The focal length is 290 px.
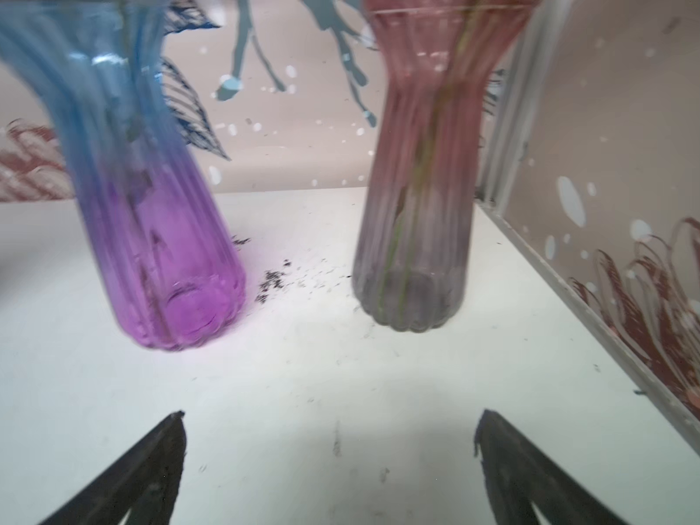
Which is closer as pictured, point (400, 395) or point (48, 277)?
point (400, 395)

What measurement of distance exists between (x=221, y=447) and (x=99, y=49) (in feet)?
0.722

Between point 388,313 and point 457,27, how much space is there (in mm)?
186

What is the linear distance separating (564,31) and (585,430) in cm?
39.9

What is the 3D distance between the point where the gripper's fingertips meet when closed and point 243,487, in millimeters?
120

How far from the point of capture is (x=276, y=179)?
488 mm

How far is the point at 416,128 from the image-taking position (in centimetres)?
18.3

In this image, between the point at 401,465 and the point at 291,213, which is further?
the point at 291,213

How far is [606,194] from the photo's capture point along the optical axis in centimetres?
31.5

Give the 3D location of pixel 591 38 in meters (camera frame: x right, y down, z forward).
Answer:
(0.252, -0.221, 0.321)

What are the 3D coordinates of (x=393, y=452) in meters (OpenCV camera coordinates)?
(0.026, 0.111, 0.188)

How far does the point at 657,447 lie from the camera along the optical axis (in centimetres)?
19.6

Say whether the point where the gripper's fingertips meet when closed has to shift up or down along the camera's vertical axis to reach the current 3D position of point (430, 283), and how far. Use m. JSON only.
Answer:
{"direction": "up", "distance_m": 0.034}

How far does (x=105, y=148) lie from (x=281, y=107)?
1.039 ft

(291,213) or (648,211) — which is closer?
(648,211)

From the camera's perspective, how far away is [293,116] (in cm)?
44.1

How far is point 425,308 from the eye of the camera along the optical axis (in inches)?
9.49

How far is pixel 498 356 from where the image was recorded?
0.243 meters

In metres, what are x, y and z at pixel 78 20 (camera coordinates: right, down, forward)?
(-0.126, -0.105, 0.128)

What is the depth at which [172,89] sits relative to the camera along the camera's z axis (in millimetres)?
406

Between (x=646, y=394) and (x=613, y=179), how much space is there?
0.192 m

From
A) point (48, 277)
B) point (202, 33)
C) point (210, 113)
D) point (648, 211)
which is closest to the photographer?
point (648, 211)

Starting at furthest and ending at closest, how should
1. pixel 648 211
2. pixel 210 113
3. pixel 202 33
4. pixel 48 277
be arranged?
1. pixel 210 113
2. pixel 202 33
3. pixel 48 277
4. pixel 648 211

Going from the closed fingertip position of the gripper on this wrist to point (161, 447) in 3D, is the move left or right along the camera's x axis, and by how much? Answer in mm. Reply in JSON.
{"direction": "left", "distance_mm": 45}

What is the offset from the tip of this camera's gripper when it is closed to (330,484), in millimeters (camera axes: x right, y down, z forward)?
(-5, 72, 79)

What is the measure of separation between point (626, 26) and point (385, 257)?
306mm

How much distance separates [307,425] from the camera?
0.652 ft
